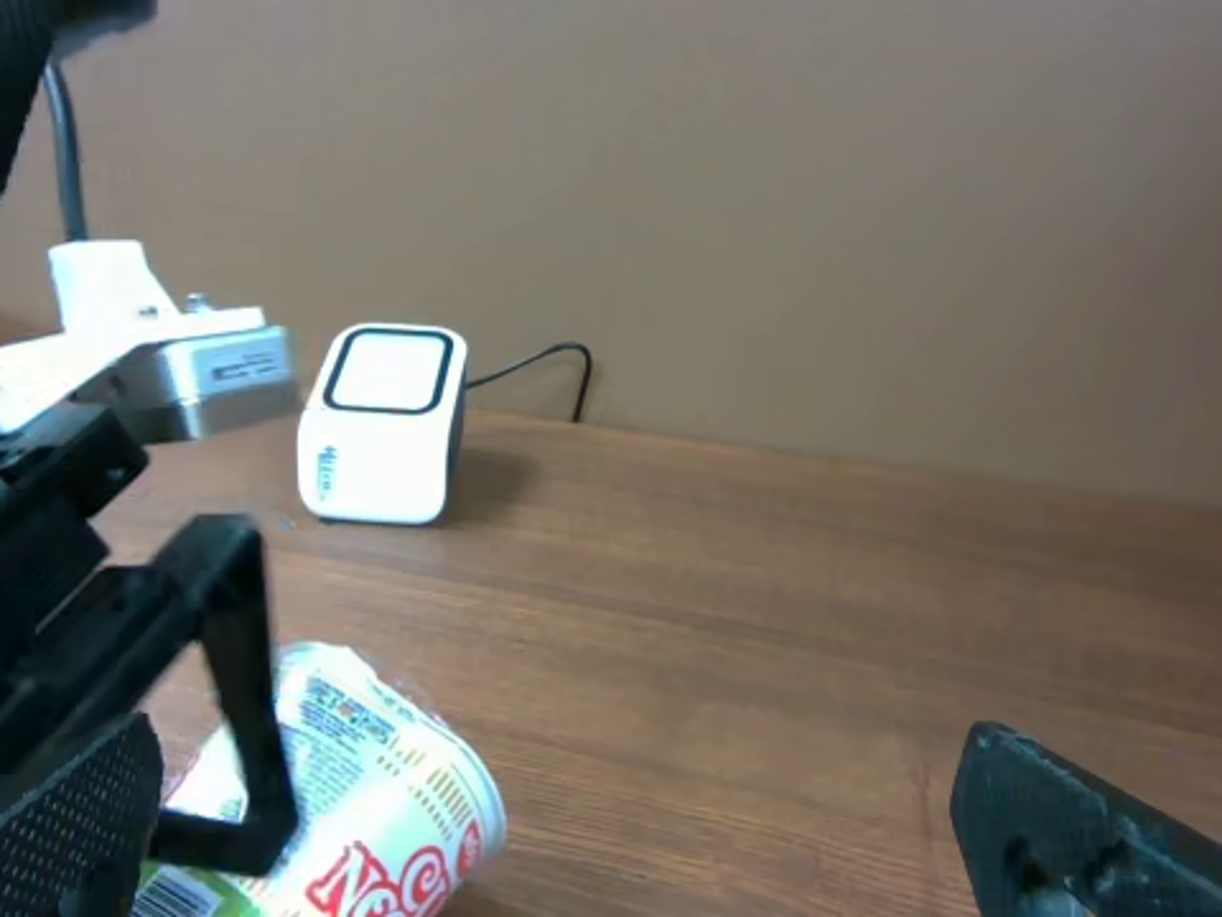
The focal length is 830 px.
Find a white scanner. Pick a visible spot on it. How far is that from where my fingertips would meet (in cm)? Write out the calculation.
Where the fingertips would meet: pixel (555, 760), depth ≈ 9.5 cm
White scanner: pixel (380, 424), depth ≈ 48.5 cm
Ahead = object depth - fingertip depth = 48.5 - 9.5 = 39.0 cm
Right of the fingertips ≈ -10.3 cm
Down from the fingertips ≈ -5.4 cm
Straight-line distance = sqrt(ahead^2 + right^2 + down^2) = sqrt(39.0^2 + (-10.3)^2 + (-5.4)^2) = 40.7 cm
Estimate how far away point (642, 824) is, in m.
0.31
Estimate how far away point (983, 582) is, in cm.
47.4
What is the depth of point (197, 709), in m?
0.35
